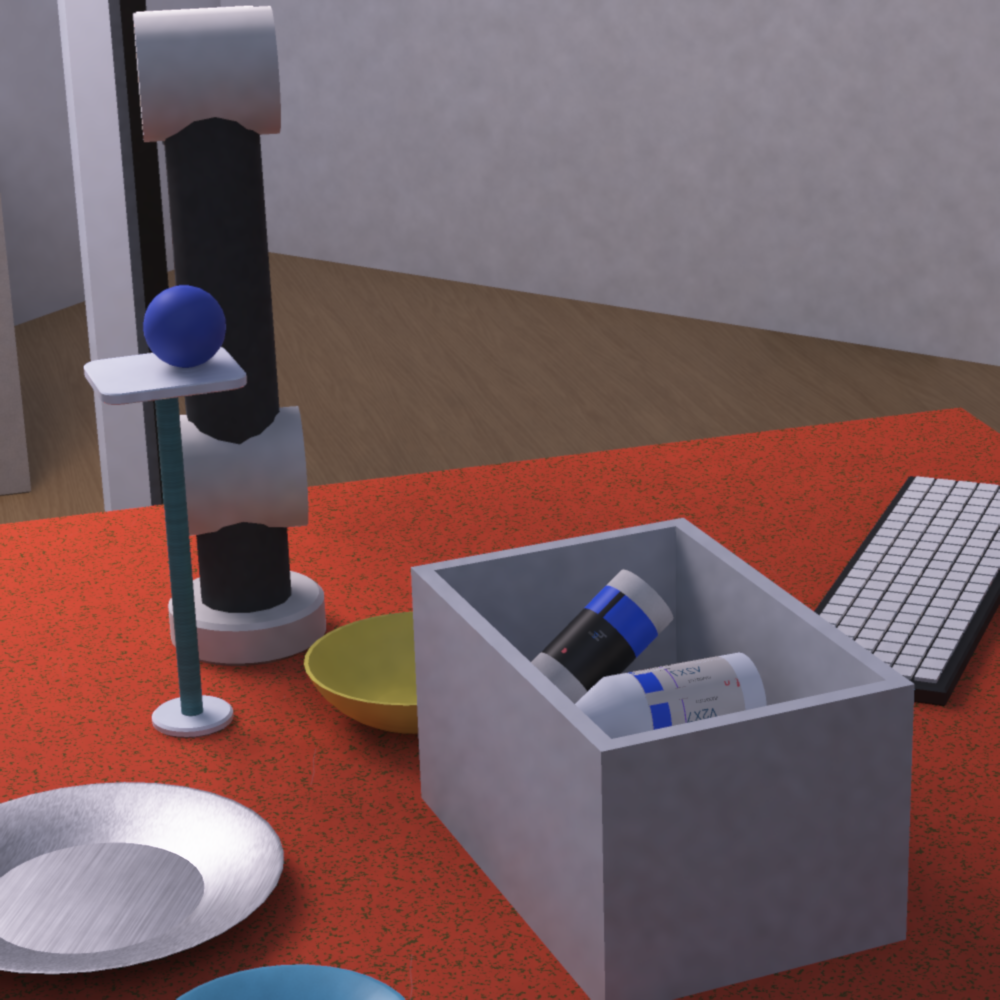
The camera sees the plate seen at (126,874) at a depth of 157 centimeters.
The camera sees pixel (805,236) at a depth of 480 centimeters.
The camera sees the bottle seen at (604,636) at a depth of 156 centimeters.
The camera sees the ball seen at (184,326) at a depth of 166 centimeters.
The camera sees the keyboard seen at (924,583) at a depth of 195 centimeters.
